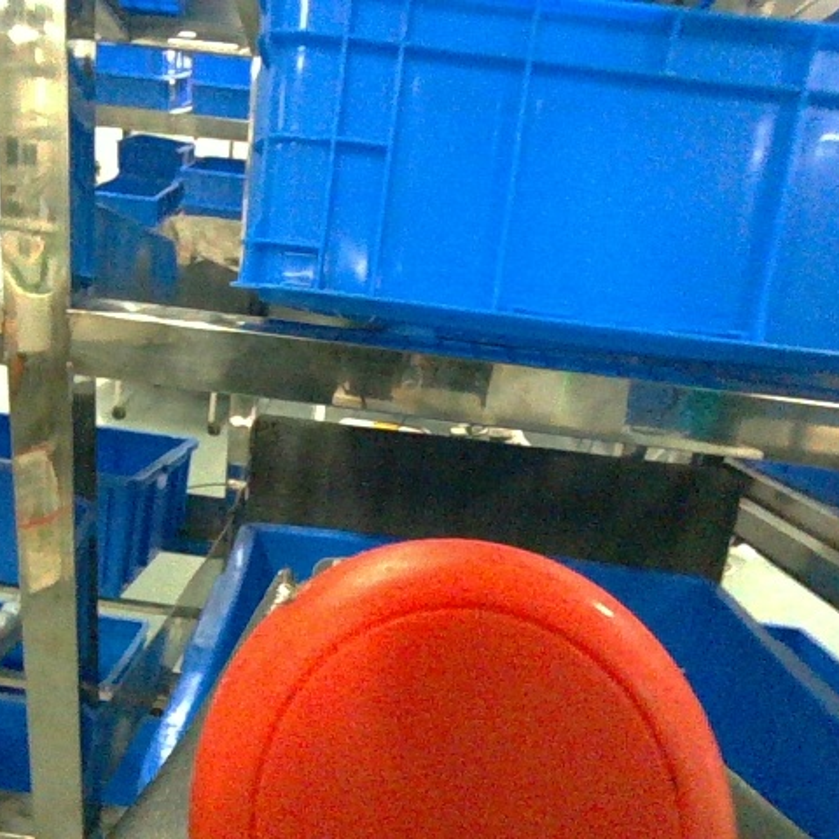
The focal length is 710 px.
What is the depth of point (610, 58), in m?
0.336
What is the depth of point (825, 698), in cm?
53.7
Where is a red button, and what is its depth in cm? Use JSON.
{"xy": [467, 698], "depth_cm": 7.0}
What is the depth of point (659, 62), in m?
0.335
